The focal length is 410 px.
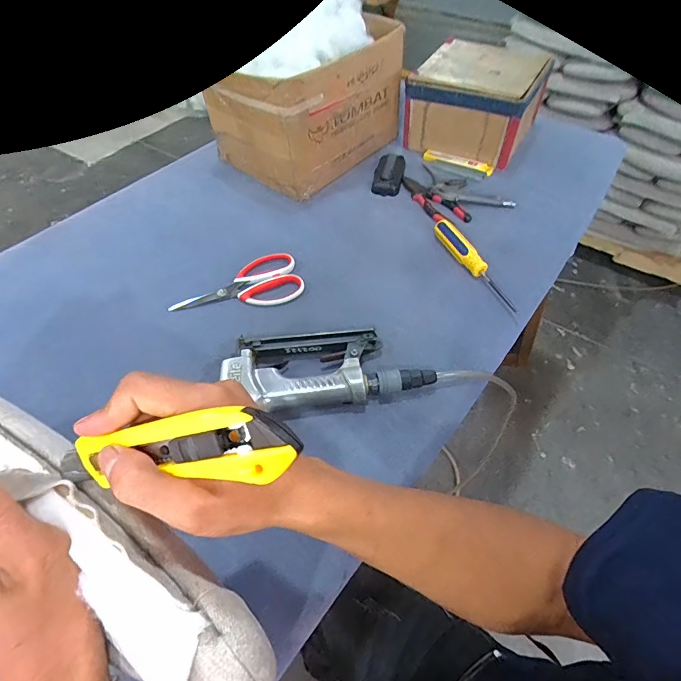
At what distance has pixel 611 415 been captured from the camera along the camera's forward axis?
1252 mm

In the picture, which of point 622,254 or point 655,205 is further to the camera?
point 622,254

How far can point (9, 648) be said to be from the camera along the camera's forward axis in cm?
19.1

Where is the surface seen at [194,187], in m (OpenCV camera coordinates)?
(-0.280, -0.295, 0.780)

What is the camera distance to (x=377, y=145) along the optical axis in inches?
32.01

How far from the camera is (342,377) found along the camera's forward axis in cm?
47.3

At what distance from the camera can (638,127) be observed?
1244 mm

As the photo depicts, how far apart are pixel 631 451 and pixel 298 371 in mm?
1142

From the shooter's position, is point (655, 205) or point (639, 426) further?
point (655, 205)

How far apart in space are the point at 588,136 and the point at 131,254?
854 mm

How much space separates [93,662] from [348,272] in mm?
518

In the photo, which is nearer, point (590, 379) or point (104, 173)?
point (590, 379)

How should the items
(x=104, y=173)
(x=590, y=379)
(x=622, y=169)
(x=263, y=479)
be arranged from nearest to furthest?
(x=263, y=479) → (x=622, y=169) → (x=590, y=379) → (x=104, y=173)

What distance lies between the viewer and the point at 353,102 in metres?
0.686

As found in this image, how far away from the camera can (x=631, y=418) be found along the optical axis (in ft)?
4.061

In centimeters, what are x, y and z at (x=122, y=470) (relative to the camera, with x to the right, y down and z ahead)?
(-10.8, 6.4, 20.1)

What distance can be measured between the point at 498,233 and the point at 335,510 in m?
0.585

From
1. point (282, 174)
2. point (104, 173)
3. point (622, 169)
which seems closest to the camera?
point (282, 174)

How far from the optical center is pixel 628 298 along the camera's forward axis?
151.3 cm

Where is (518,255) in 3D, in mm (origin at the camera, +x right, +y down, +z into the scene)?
(293, -140, 667)

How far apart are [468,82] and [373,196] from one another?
257 millimetres

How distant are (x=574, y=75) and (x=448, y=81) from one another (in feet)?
3.667

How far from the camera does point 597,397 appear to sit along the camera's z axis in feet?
4.183
